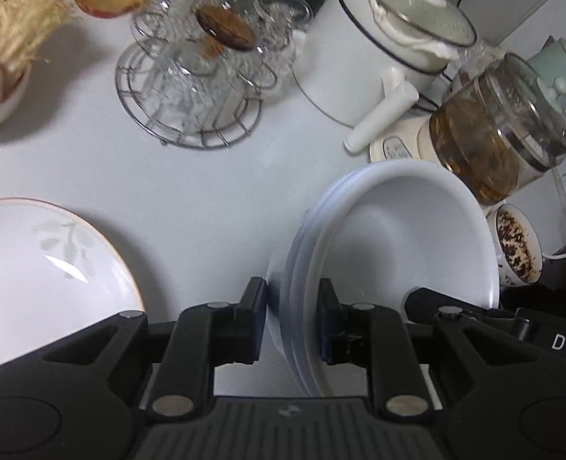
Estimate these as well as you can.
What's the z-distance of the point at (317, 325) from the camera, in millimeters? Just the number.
126
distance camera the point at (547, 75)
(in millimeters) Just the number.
611
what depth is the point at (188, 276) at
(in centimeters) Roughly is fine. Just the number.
34
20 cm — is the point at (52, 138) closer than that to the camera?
no
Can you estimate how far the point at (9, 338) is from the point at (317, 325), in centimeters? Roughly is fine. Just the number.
25
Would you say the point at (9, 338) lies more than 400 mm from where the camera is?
no
